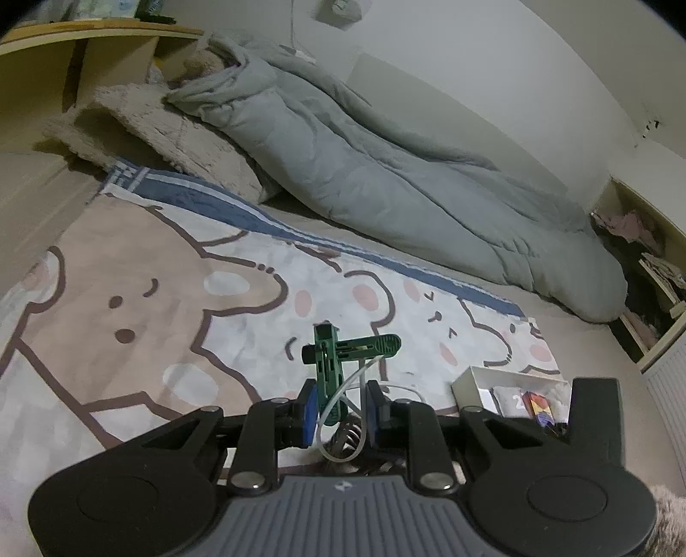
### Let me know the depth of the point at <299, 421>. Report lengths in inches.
4.0 inches

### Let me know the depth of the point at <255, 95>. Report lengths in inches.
19.0 inches

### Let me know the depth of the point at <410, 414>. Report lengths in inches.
3.8 inches

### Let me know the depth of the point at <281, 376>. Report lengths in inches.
14.4 inches

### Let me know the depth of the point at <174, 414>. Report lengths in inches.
10.4 inches

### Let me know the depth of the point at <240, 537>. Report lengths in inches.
1.7 inches

